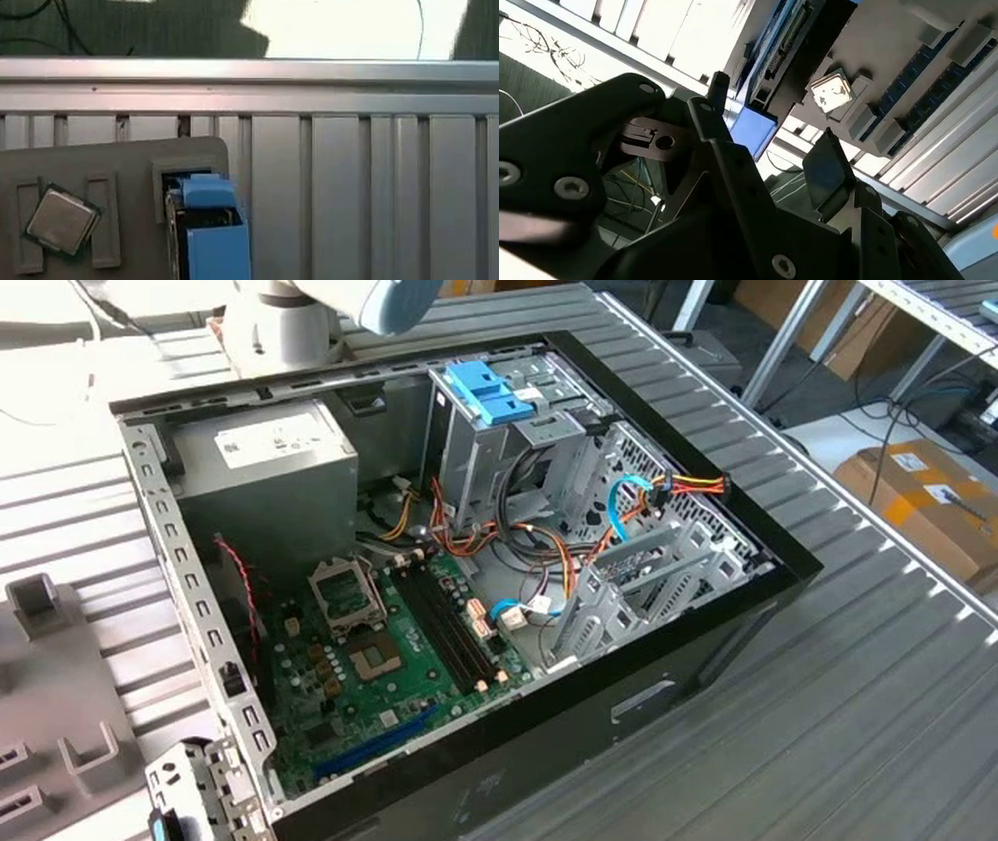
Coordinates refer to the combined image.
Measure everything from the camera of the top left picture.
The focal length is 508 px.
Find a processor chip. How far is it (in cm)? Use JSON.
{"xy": [61, 223], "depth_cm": 30.5}
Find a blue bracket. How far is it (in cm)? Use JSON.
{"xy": [219, 260], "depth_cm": 16.8}
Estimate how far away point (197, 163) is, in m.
0.321
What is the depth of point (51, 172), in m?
0.315
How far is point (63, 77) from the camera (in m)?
0.328
